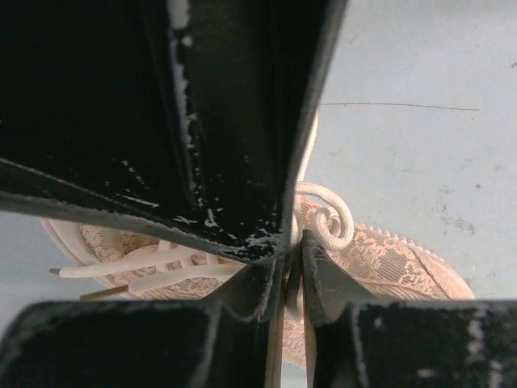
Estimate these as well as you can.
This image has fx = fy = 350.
<question>If a printer prints this photo starting from its bottom edge, which of the shoe @ 146,268 or the thin dark scratch @ 369,104 gets printed first?</question>
<answer>the shoe</answer>
<question>Would rotating the camera to the right push the thin dark scratch @ 369,104 further from the centre of view?</question>
<answer>no</answer>
<question>Does moving the thin dark scratch @ 369,104 a short way to the right in the image take it farther from the shoe @ 146,268?</question>
<answer>yes</answer>
<question>From the camera's view, does the shoe @ 146,268 add to the count of things on the gripper's right side?</question>
<answer>no</answer>
